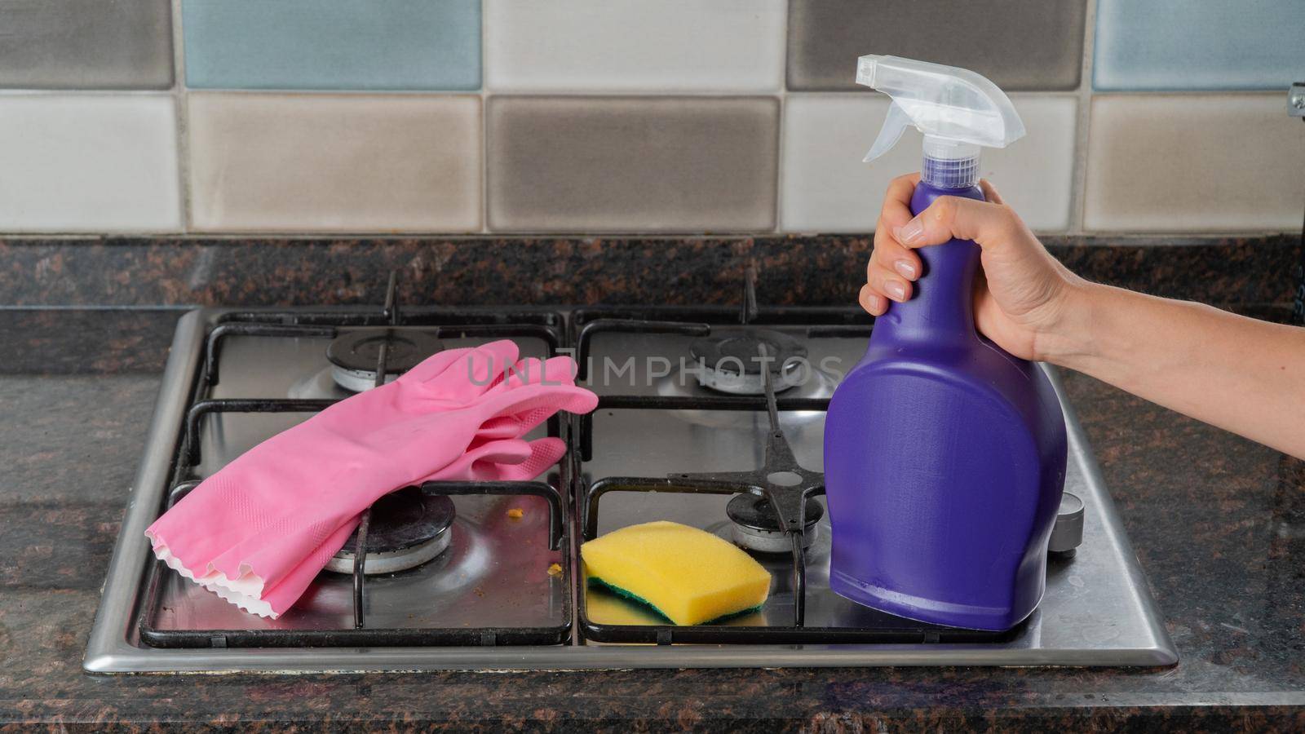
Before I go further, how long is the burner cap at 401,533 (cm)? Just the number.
7
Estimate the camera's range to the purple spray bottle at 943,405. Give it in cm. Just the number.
95
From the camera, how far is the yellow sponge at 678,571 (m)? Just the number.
0.99
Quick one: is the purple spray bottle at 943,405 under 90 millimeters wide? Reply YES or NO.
NO
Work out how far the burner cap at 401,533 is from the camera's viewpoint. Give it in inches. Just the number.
41
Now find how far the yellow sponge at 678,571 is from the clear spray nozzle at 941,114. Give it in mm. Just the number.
261
